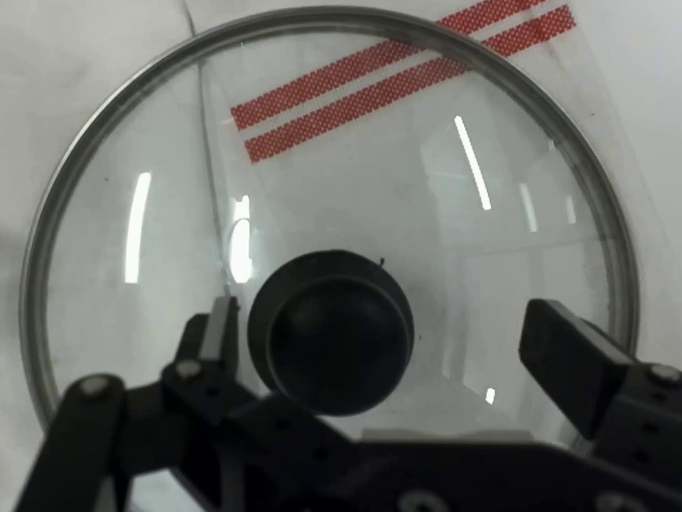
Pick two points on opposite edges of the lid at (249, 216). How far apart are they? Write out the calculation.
Real size ≈ 24.4 cm
Opposite edges: (40, 205), (626, 237)
Size in pixels = √((626 − 40)² + (237 − 205)²) = 587 px
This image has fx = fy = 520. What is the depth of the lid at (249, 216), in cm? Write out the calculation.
Distance = focal length × real size ÷ size in pixels = 520 × 24.4 ÷ 587 = 21.6 cm
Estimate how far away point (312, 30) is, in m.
0.22
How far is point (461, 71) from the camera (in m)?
0.22
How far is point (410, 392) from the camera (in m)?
0.23
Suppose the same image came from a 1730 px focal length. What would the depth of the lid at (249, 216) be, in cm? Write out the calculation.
Distance = focal length × real size ÷ size in pixels = 1730 × 24.4 ÷ 587 = 71.9 cm
